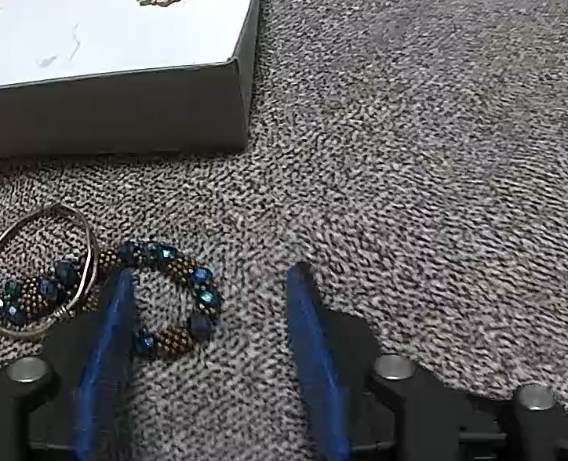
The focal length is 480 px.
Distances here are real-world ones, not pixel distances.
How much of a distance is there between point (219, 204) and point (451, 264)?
7.2 centimetres

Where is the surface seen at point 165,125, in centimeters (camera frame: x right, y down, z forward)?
(-3.8, -3.3, 14.7)

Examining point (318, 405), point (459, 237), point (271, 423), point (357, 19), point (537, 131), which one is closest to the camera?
point (318, 405)

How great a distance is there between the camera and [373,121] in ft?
0.537

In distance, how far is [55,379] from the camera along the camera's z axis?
76 mm

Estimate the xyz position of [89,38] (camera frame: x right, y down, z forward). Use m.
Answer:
(-0.092, -0.090, 0.203)

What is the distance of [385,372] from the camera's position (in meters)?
0.085

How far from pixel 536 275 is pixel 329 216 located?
2.63 inches

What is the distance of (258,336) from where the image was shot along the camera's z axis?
0.411 feet

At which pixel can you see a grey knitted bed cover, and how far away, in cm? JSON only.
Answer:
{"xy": [487, 134], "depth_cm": 16.0}

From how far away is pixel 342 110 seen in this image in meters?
0.167

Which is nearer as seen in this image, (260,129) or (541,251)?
(541,251)

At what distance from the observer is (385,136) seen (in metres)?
0.160

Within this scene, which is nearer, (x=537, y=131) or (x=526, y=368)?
(x=526, y=368)

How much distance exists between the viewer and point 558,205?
0.142 m

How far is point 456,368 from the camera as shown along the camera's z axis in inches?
4.82

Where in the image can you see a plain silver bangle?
[36, 275]

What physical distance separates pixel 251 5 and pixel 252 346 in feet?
0.381

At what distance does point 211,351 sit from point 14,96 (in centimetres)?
10.1
